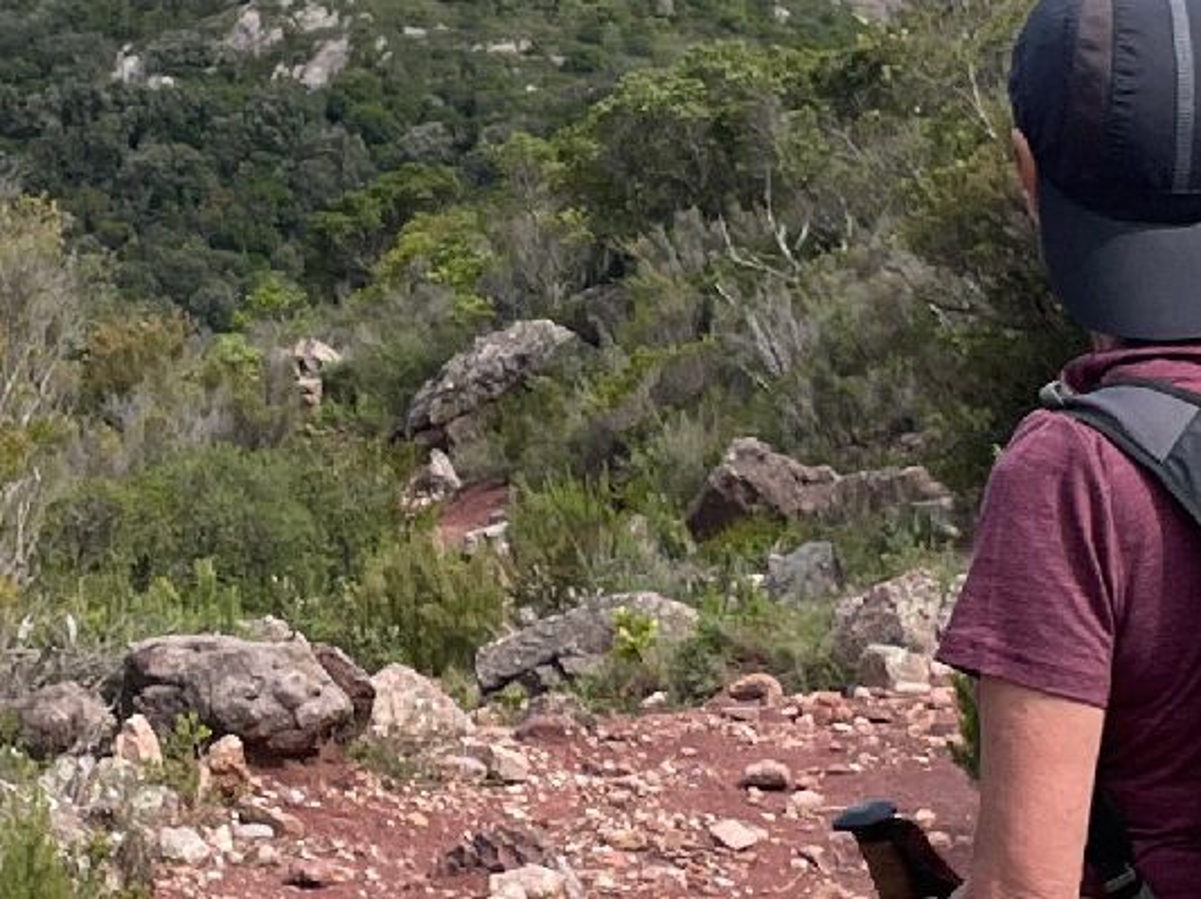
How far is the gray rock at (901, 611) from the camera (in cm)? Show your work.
Edge pixels: (834, 611), (951, 611)
True span ~ 34.6 cm
Apparent span = 951 - 834 = 117 px
Focal length ~ 2760 px
Distance from the camera = focal length * true span / apparent span = 2760 * 34.6 / 117 = 816.2 cm
